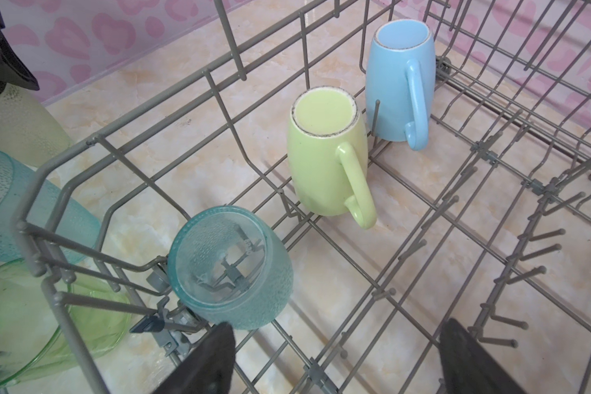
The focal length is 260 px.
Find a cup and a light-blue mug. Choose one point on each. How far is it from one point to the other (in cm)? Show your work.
Cup: pixel (328, 147), depth ≈ 21.0 cm
Light-blue mug: pixel (401, 53), depth ≈ 25.4 cm
Difference across the image ≈ 11.4 cm
Depth difference = 25.4 − 21.0 = 4.4 cm
Straight-line distance = √(difference across the image² + depth difference²) = √(11.4² + 4.4²) = 12.2 cm
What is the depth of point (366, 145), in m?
0.243
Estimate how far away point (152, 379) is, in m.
0.251
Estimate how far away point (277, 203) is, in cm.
33.6
